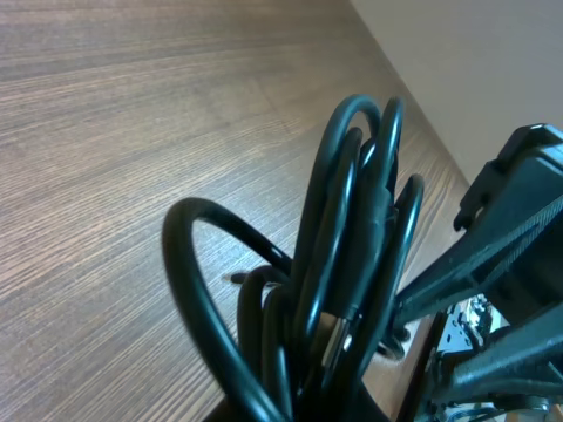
**Question:** Which is the more faraway one, the spot at pixel [333, 293] or the spot at pixel [128, 122]?
**Answer:** The spot at pixel [128, 122] is the more distant one.

**Question:** Where along the depth axis is the spot at pixel [553, 40], counting from the camera?
**Answer:** The spot at pixel [553, 40] sits about 68.6 cm away.

**Question:** Tell me the distance from the camera to the spot at pixel [388, 397].
**Answer:** About 44.9 cm from the camera.

**Question:** The spot at pixel [74, 239] vs the spot at pixel [521, 135]: is the first one nearer the camera?
**Answer:** no

**Question:** At what distance from the camera does the spot at pixel [65, 349] appear?
**Answer:** It's about 27.2 cm away.

